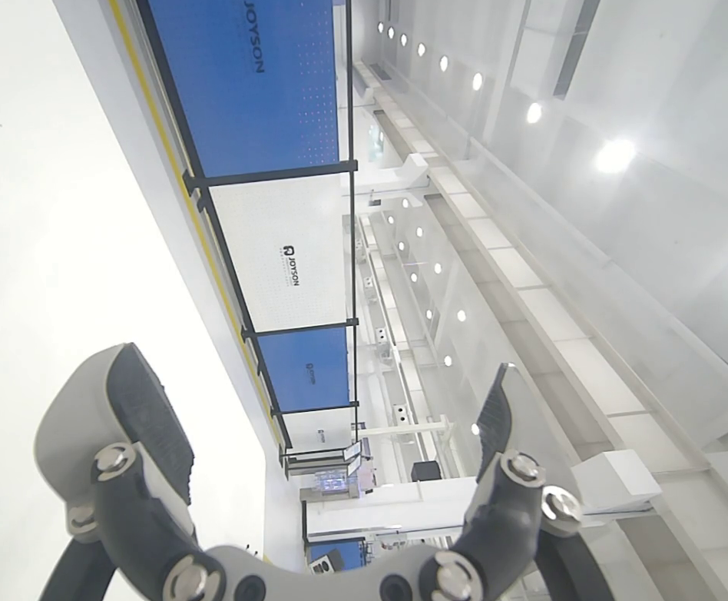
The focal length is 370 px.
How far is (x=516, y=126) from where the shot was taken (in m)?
5.04

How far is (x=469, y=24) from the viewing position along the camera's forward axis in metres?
5.55

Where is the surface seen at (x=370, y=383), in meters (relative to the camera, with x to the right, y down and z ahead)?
(0.114, 1.497, 6.142)

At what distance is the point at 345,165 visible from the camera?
7.144ft

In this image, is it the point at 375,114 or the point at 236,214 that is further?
the point at 375,114

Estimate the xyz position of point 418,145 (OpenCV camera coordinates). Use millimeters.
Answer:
(909, -2669, 6609)

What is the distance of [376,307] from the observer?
22.992ft

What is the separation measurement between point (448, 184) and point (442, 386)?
3.43 metres

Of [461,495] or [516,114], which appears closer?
[461,495]

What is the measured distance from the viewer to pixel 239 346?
8.762 feet

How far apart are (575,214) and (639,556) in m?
3.74

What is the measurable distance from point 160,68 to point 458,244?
506.0cm

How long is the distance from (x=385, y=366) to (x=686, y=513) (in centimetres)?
422.9

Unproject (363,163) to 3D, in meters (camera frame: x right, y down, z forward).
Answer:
(-0.037, -2.338, 6.377)

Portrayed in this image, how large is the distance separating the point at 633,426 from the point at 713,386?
0.78 meters

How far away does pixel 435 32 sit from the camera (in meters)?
6.35

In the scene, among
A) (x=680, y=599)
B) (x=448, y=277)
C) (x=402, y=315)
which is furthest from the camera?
(x=402, y=315)

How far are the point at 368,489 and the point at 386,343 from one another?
9.530 feet

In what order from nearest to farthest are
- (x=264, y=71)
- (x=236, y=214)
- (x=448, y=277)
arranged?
1. (x=264, y=71)
2. (x=236, y=214)
3. (x=448, y=277)

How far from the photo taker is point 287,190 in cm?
221.0

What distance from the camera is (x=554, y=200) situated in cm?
463.6

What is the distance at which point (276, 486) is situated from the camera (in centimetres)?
307.9

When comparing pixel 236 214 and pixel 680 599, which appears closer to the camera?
pixel 236 214
